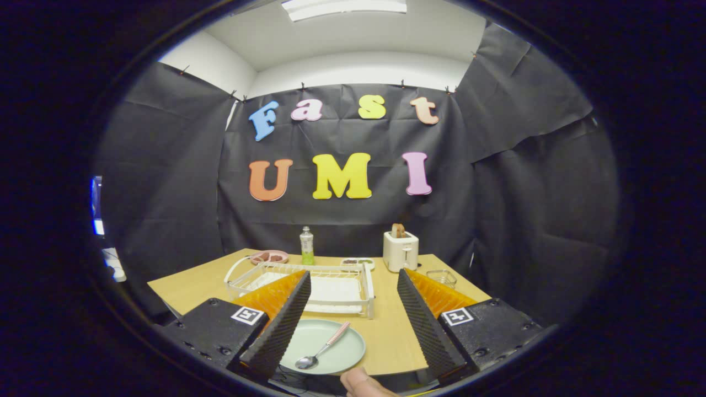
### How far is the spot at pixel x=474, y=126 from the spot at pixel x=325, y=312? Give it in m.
~1.421 metres.

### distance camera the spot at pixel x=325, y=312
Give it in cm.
~38.6 centimetres.

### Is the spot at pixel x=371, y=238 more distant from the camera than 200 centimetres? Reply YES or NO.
NO.

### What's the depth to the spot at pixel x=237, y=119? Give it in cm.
~102.5 centimetres.

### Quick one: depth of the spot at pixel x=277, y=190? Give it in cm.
~105.3 centimetres.

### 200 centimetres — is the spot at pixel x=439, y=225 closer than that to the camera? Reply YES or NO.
YES.

